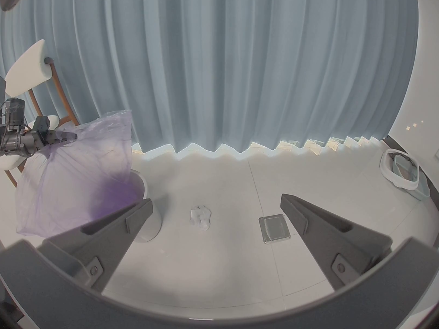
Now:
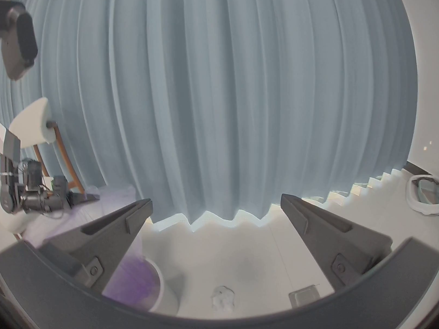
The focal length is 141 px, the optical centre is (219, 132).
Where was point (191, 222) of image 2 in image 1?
[177, 151]
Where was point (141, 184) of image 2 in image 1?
[132, 113]
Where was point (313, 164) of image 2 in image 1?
[294, 108]
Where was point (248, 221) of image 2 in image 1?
[229, 154]
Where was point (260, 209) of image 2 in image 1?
[240, 142]
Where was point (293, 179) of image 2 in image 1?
[273, 119]
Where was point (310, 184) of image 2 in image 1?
[289, 127]
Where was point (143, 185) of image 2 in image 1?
[134, 113]
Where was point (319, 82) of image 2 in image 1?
[309, 30]
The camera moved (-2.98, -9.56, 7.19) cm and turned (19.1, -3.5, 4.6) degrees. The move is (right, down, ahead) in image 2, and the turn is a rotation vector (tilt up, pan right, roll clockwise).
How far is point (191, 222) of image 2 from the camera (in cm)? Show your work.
Same point in image 1: (177, 151)
Lens distortion: too large to triangulate
Estimated depth ≈ 68.0 cm
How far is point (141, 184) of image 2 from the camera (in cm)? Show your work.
Same point in image 1: (132, 113)
Lens distortion: too large to triangulate
Estimated depth ≈ 61.6 cm
